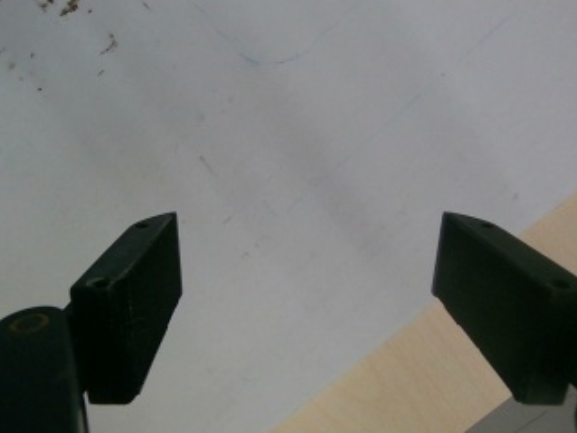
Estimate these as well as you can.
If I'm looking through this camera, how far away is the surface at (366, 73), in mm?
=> 259 mm
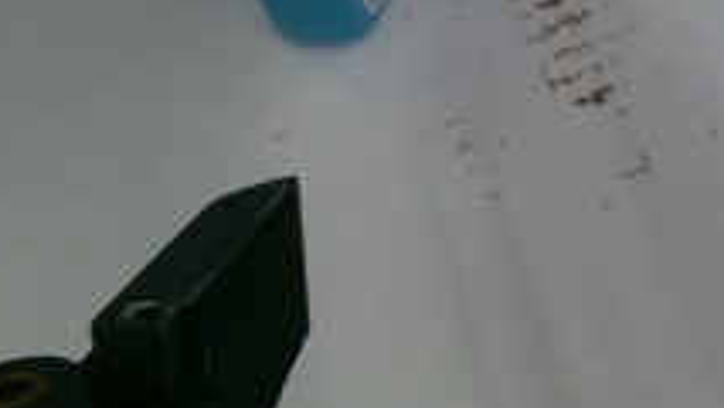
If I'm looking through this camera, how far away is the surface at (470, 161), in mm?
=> 272 mm
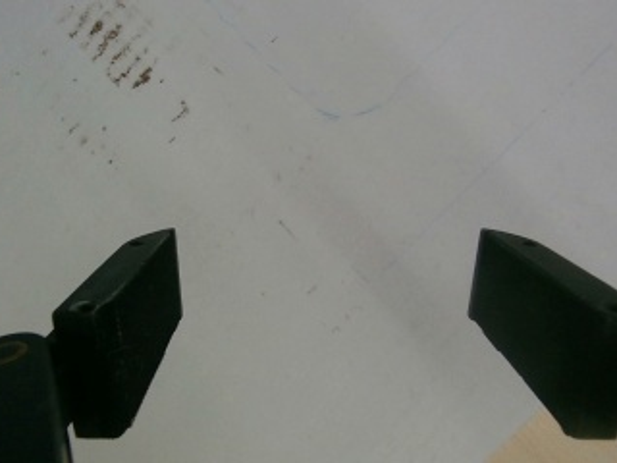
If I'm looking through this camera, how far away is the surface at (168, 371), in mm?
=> 251 mm
